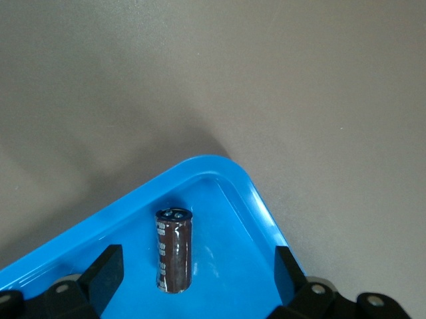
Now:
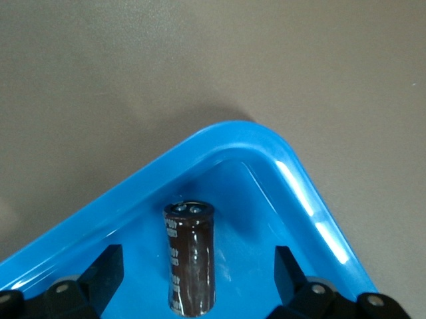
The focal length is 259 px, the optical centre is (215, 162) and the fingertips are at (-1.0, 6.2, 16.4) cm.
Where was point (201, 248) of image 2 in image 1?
[182, 243]
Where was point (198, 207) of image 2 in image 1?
[181, 213]
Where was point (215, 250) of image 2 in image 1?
[192, 244]
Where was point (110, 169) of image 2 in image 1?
[114, 183]
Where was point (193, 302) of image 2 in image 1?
[175, 282]
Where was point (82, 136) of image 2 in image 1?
[94, 157]
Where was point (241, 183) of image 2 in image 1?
[215, 196]
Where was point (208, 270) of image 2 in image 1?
[186, 259]
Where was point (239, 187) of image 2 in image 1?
[213, 199]
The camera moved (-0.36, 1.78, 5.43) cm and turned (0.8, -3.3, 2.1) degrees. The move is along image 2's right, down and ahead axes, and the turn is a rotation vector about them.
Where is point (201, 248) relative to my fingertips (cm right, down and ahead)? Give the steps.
Match in image 1: (182, 243)
Lens distortion: small
Without the rotation = (182, 243) rotated by (-0.8, 3.3, -2.1) degrees = (200, 247)
Shift in x = 200 - 201 = -1 px, too small to triangulate
Depth by eye ≈ 14.0 cm
Right of the camera = (x - centre x) * depth / focal length = (201 - 215) * 14.0 / 259 = -0.8 cm
Down from the camera = (y - centre y) * depth / focal length = (248 - 162) * 14.0 / 259 = 4.6 cm
Offset = (right, down, depth) - fingertips = (-0.8, 4.6, 14.0) - (-1.0, 6.2, 16.4) = (0.2, -1.6, -2.4) cm
Between the fingers? maybe
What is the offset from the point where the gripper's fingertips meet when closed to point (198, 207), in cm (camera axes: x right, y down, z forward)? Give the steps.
Match in image 1: (181, 213)
Lens distortion: small, but there's too little parallax to triangulate reliably
Depth by eye ≈ 14.8 cm
Right of the camera = (x - centre x) * depth / focal length = (198 - 215) * 14.8 / 259 = -1.0 cm
Down from the camera = (y - centre y) * depth / focal length = (207 - 162) * 14.8 / 259 = 2.6 cm
Offset = (right, down, depth) - fingertips = (-1.0, 2.6, 14.8) - (-1.0, 6.2, 16.4) = (0.0, -3.6, -1.6) cm
Between the fingers? no
